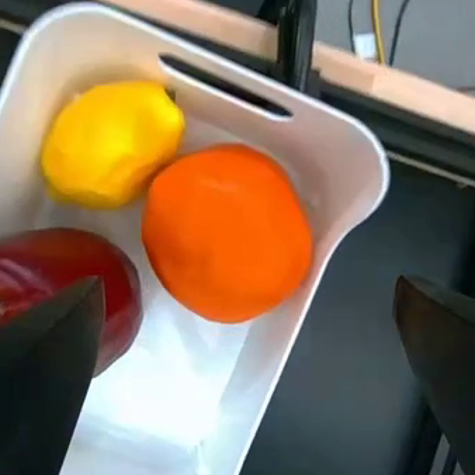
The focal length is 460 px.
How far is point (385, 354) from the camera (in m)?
0.256
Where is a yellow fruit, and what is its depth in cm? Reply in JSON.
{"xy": [111, 142], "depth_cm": 18.5}
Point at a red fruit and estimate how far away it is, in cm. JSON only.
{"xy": [52, 262], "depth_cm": 16.2}
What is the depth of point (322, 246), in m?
0.194
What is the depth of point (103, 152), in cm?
18.6
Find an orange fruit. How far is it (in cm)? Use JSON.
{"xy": [228, 233], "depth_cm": 17.9}
